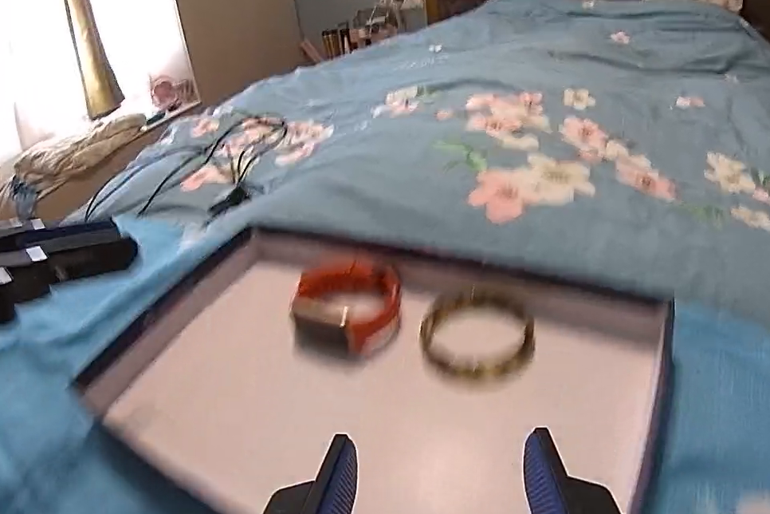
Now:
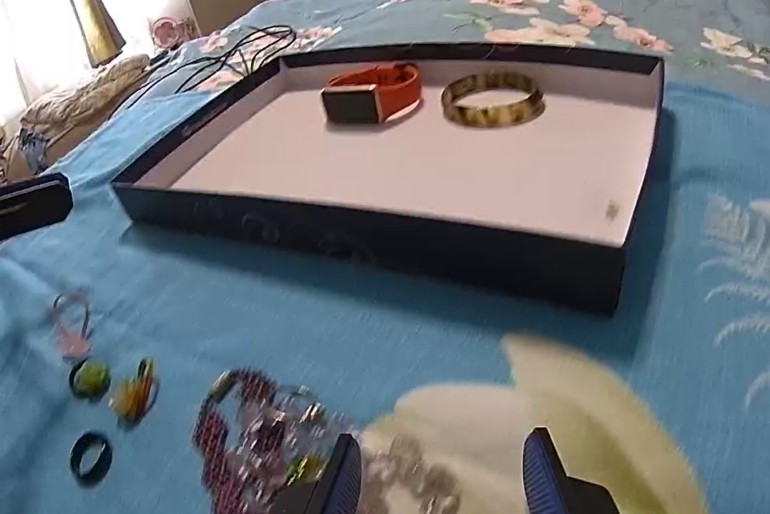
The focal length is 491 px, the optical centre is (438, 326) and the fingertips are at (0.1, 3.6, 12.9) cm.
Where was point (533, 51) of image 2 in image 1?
[528, 270]
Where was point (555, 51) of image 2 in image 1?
[552, 273]
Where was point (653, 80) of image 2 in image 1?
[659, 322]
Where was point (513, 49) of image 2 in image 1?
[506, 269]
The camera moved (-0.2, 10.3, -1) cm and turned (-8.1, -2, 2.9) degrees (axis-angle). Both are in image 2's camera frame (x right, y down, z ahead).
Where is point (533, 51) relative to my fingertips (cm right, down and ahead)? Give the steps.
In image 1: (528, 270)
Lens distortion: too large to triangulate
Depth ≈ 27.2 cm
Right of the camera ≈ 6.1 cm
Down from the camera ≈ -17.4 cm
Offset = (right, down, depth) - fingertips = (6.1, -17.4, 27.2) - (0.1, 3.6, 12.9) = (6.0, -21.0, 14.3) cm
If I closed now, would that point be between the fingertips? no
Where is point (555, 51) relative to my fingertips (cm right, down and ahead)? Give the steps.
In image 1: (552, 273)
Lens distortion: too large to triangulate
Depth ≈ 26.6 cm
Right of the camera ≈ 7.3 cm
Down from the camera ≈ -17.2 cm
Offset = (right, down, depth) - fingertips = (7.3, -17.2, 26.6) - (0.1, 3.6, 12.9) = (7.2, -20.8, 13.7) cm
If I closed now, would that point be between the fingertips? no
